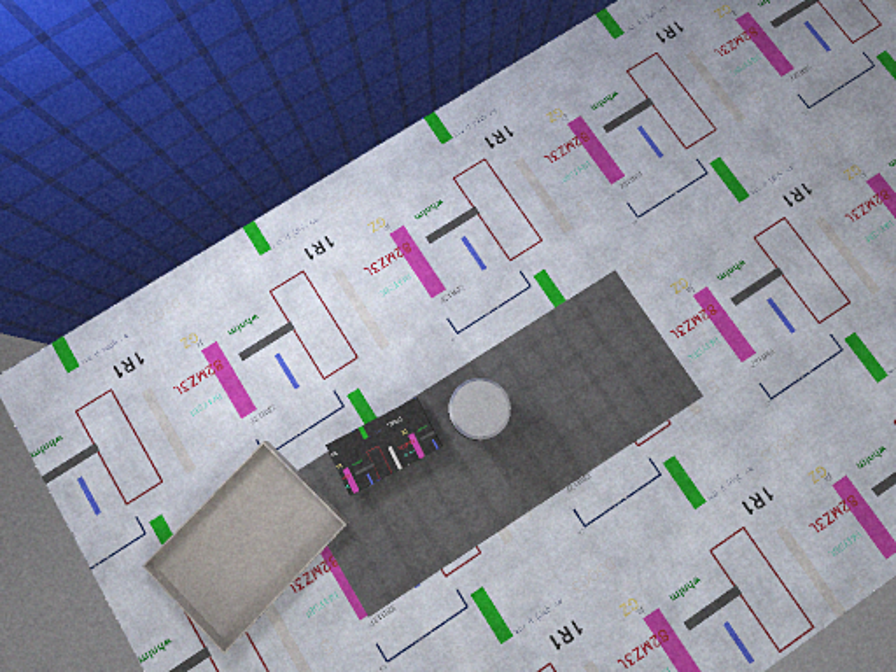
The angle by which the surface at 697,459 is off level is 0 deg.
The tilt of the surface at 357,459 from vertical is 90 deg.
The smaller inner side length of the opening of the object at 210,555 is 5.9 inches.
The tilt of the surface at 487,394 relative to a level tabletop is 1 deg.
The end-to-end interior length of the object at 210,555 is 8.3 inches.
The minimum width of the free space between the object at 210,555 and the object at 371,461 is 1.2 inches.
